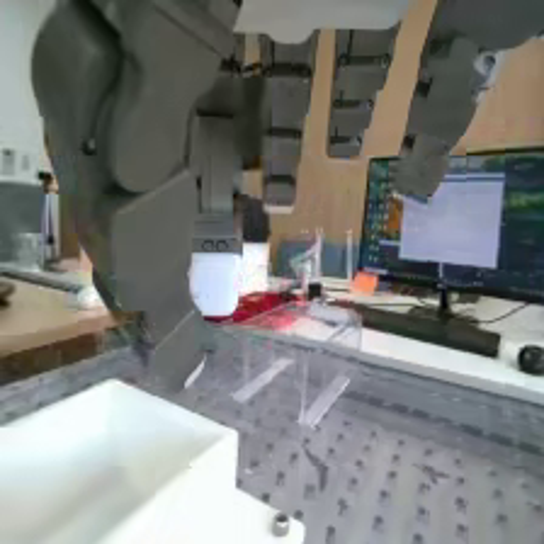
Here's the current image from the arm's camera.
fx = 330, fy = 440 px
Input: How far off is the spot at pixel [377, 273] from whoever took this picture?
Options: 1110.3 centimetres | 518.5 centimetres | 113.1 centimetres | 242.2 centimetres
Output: 113.1 centimetres
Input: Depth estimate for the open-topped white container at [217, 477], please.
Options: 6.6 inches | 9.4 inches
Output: 6.6 inches
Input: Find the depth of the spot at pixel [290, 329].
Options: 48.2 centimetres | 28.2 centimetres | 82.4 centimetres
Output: 48.2 centimetres
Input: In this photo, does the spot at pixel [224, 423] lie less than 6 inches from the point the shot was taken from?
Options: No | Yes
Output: No
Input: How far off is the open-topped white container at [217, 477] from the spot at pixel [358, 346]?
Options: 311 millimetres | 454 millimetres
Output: 311 millimetres
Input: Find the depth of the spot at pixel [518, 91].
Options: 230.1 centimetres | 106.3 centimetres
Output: 230.1 centimetres
